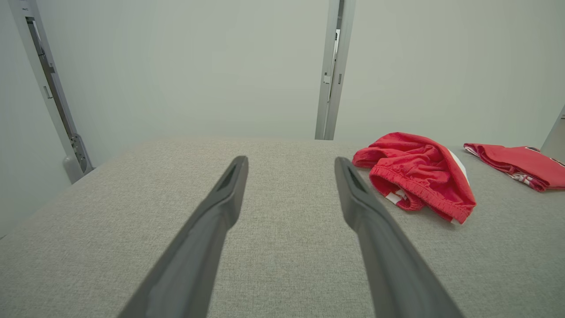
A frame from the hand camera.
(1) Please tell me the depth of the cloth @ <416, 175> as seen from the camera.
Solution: around 30.4 centimeters
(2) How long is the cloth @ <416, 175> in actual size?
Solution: around 19.3 centimeters
